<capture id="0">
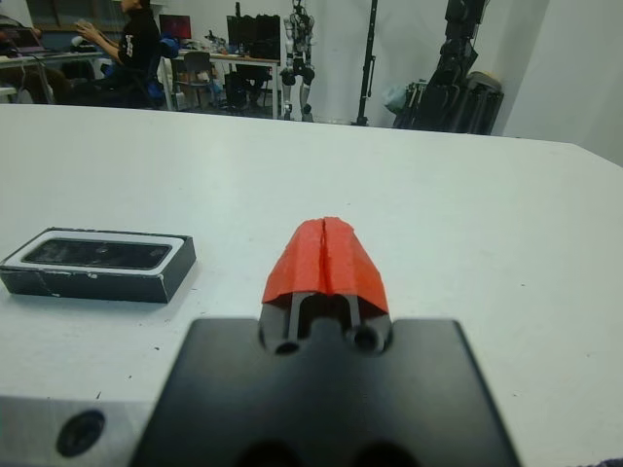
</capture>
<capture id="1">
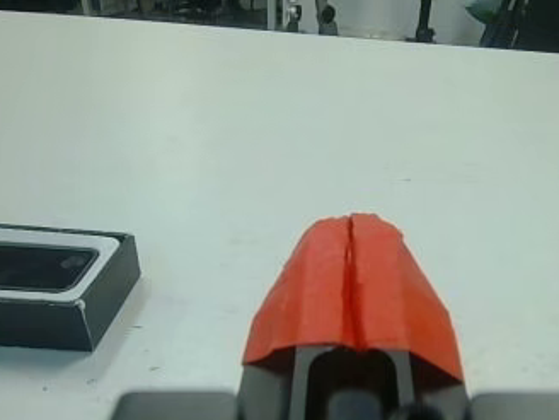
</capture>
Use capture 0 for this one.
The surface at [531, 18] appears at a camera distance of 200cm.
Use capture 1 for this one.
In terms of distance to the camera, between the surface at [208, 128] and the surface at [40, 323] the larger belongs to the surface at [208, 128].
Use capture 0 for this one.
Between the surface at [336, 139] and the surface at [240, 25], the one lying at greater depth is the surface at [240, 25].
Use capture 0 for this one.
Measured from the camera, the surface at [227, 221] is 27cm away.
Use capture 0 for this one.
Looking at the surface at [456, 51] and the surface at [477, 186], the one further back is the surface at [456, 51].
